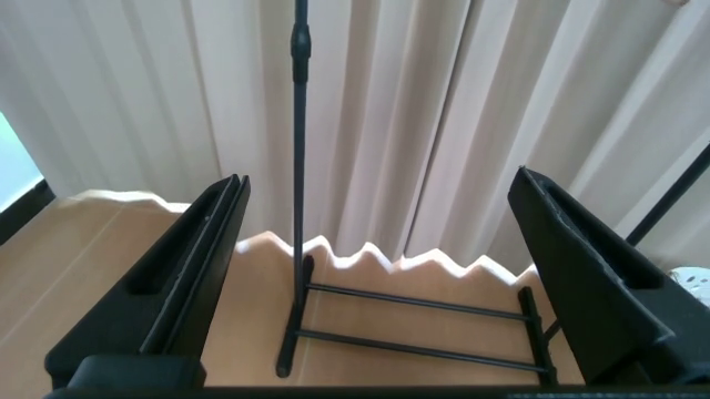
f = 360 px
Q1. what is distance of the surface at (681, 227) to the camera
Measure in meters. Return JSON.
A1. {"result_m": 1.069}

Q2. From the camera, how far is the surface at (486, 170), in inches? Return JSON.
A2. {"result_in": 40.6}

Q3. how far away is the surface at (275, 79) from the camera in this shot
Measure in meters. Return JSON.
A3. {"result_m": 0.953}

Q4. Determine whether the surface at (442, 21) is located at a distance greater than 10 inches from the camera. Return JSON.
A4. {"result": true}

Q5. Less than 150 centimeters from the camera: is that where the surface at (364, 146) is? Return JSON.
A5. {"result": true}

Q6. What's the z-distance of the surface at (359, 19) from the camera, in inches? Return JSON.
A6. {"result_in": 31.6}

